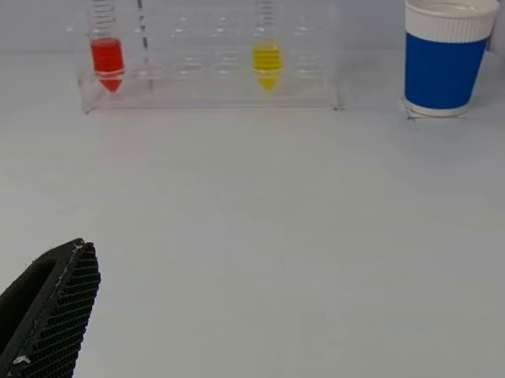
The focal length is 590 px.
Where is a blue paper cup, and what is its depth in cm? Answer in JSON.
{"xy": [449, 17], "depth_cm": 45.5}
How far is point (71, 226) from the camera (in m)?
0.385
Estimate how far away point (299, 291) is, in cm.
32.9
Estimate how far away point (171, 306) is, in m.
0.320
